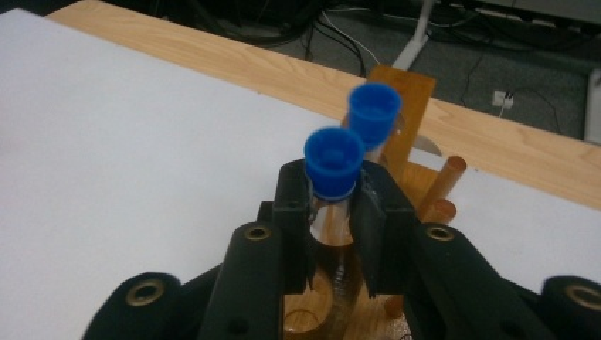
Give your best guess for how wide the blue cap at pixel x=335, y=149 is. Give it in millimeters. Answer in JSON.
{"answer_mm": 14}

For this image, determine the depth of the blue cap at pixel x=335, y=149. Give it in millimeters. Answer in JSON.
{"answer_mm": 80}

